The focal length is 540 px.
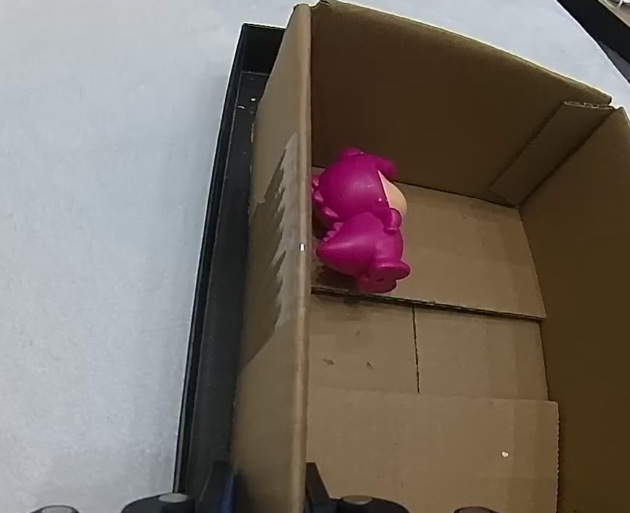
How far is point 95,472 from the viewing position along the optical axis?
18.6cm

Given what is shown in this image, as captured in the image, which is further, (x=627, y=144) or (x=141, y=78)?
(x=141, y=78)

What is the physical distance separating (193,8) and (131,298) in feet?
0.72

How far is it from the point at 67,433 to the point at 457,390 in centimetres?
17.1

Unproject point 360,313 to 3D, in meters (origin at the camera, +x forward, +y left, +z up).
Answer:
(0.239, -0.020, -0.025)

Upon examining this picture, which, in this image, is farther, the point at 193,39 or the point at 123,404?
the point at 193,39

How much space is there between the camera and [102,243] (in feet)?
0.78

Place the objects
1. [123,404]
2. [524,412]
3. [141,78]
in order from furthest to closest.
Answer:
[141,78] → [524,412] → [123,404]

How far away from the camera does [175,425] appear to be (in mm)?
204

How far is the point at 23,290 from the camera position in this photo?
0.22 metres

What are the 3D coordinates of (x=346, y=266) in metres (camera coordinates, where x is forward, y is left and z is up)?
(0.218, -0.013, -0.004)

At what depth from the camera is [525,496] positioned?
21.3cm

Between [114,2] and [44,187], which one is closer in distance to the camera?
[44,187]

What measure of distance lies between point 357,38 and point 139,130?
0.430 ft

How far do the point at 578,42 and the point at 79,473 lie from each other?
52.7 centimetres

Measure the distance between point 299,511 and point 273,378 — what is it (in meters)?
0.04

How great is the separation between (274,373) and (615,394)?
15.2 centimetres

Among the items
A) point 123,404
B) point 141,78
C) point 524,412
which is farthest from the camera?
point 141,78

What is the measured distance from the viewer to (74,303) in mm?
219

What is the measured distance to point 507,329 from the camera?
0.839 ft

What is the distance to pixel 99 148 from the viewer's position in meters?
0.26

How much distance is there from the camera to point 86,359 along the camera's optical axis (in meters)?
0.21

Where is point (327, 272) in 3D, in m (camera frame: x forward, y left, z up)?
(0.234, -0.006, -0.007)
